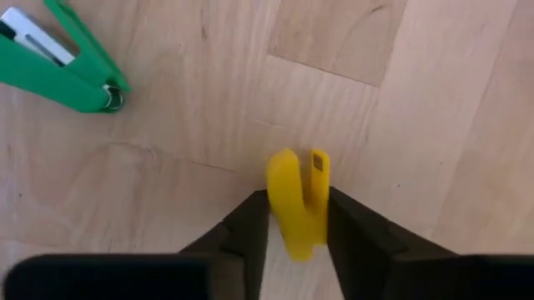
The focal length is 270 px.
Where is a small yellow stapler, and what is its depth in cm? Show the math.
Pixel: (296, 202)
Edge pixels: (297, 155), (297, 261)
Size in the image = 261 - 155 = 106 px
Actual size ~ 4.0 cm
Distance = focal length * actual size / size in the image = 270 * 4.0 / 106 = 10.2 cm
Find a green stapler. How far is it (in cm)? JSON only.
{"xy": [59, 68], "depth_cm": 7.7}
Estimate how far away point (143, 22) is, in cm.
9.3
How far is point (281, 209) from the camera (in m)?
0.093
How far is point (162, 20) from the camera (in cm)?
9.4
